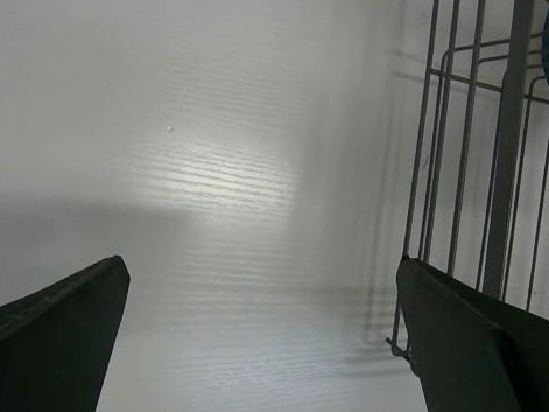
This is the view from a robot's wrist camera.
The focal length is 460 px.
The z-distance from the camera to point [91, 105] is 0.232 m.
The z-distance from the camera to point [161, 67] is 0.244 m.
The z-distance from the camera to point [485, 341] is 0.086 m.
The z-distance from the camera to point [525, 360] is 0.072 m.
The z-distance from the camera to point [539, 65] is 0.338 m.
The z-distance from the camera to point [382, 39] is 0.301 m.
